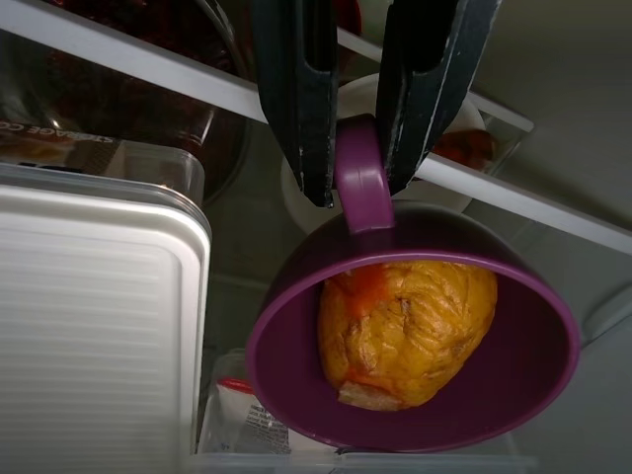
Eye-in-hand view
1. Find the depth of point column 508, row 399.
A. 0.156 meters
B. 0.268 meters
A
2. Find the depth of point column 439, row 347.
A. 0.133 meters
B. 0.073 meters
A
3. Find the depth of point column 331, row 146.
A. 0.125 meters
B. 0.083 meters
B
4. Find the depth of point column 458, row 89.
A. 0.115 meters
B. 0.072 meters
B
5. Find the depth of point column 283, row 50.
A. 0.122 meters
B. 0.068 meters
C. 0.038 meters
B
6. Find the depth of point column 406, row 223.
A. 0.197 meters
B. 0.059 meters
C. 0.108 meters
C
